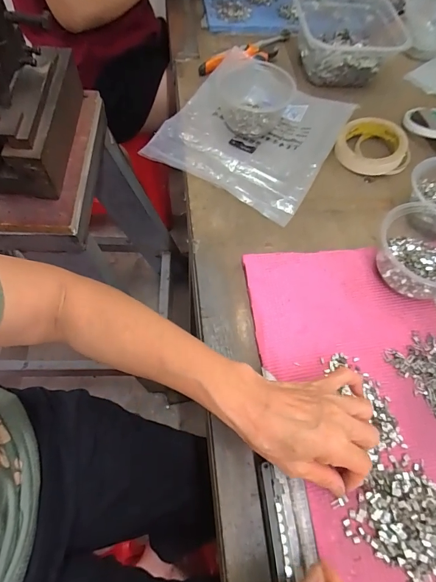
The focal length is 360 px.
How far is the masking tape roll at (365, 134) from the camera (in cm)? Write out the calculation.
Edge pixels: (334, 147), (409, 147)
Real span ≈ 11.3 cm
Span in pixels = 409 - 334 = 75 px
Depth = focal length * real span / span in pixels = 360 * 11.3 / 75 = 54.2 cm
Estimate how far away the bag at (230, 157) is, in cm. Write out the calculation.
Edge pixels: (163, 122), (306, 195)
Real span ≈ 23.8 cm
Span in pixels = sqrt((306 - 163)^2 + (195 - 122)^2) = 161 px
Depth = focal length * real span / span in pixels = 360 * 23.8 / 161 = 53.2 cm
